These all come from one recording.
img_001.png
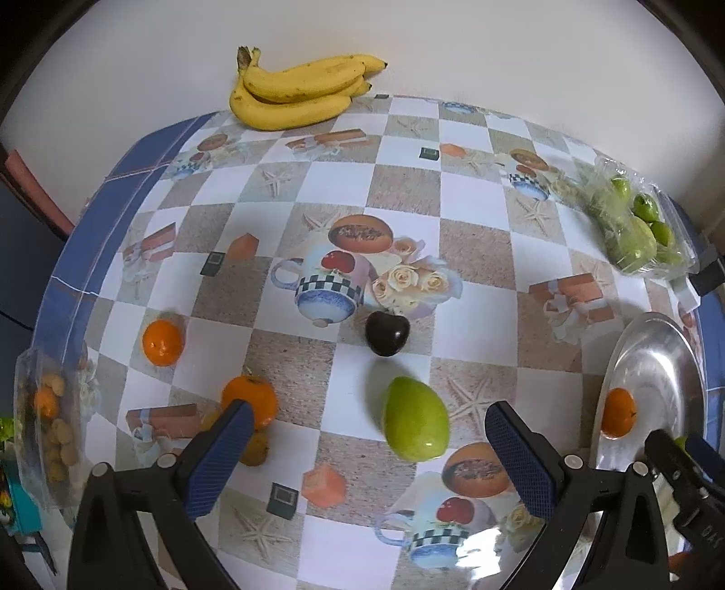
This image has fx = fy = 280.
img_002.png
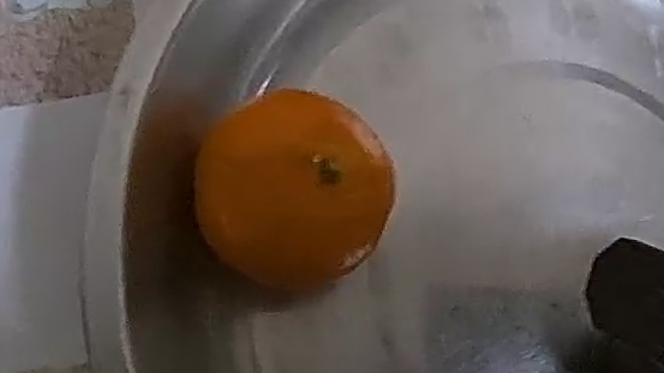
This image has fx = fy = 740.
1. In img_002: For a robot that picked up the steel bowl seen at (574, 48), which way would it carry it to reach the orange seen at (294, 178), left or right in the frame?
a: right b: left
b
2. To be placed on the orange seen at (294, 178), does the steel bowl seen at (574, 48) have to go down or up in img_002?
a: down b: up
a
